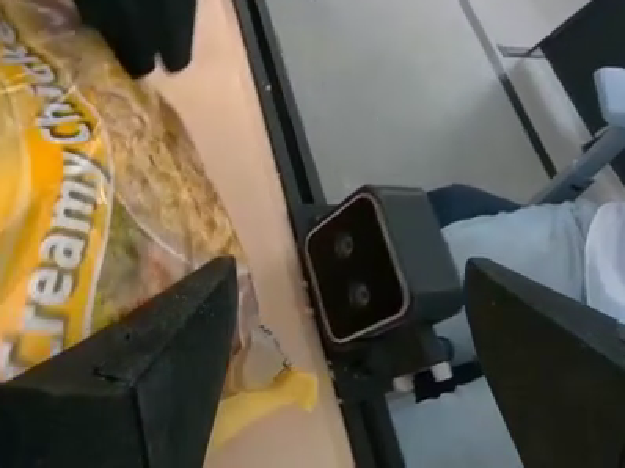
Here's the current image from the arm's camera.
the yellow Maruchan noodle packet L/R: Left.
